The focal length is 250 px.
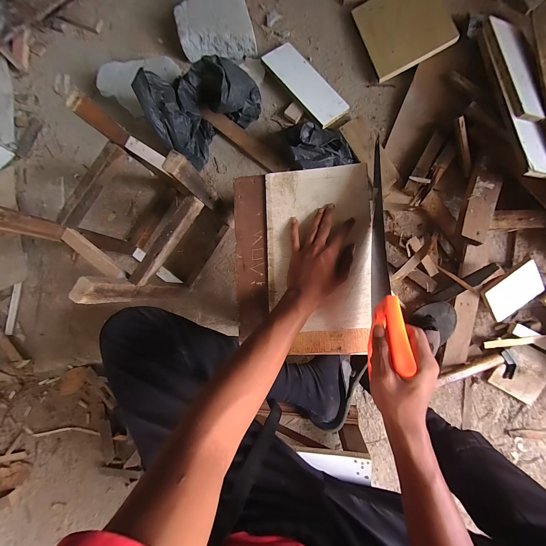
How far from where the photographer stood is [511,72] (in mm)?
574

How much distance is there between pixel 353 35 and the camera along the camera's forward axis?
27.90 inches

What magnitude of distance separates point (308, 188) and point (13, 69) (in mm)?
1034

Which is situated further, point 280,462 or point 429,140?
point 429,140

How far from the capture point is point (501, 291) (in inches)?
25.69

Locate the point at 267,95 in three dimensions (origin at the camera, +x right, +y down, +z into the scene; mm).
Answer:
(-16, -508, 714)

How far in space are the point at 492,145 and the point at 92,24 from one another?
3.901 feet

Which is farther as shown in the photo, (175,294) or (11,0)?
(11,0)

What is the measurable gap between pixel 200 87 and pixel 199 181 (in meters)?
0.37

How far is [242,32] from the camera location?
669 mm

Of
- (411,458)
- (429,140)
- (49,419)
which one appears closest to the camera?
(411,458)

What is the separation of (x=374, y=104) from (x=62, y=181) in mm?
931

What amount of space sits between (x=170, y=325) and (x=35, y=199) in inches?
26.21

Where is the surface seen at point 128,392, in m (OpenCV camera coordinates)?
(-0.237, 0.196, 0.407)

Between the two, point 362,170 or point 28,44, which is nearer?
point 362,170

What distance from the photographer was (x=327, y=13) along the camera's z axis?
2.347 feet

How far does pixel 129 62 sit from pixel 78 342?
816mm

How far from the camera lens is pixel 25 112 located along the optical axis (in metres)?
0.77

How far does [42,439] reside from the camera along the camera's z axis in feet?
2.35

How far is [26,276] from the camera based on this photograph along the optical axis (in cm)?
72.7

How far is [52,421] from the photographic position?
0.73m

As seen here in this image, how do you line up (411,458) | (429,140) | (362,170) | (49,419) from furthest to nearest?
(49,419) → (429,140) → (362,170) → (411,458)

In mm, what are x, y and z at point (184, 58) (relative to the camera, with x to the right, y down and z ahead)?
(-259, -630, 731)
